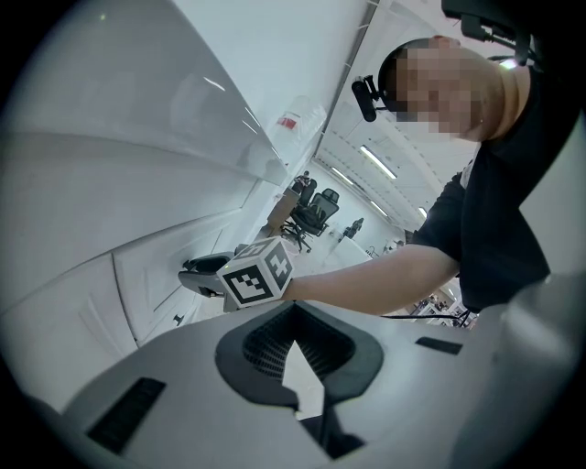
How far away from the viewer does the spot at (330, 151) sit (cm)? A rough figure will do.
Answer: 494 cm
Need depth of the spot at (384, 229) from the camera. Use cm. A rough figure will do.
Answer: 524 cm
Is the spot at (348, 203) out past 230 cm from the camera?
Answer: yes
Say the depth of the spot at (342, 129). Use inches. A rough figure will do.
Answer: 123 in
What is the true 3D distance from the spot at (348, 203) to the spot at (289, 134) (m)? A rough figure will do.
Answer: 5.10 m
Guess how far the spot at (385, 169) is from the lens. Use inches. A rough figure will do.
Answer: 117 in
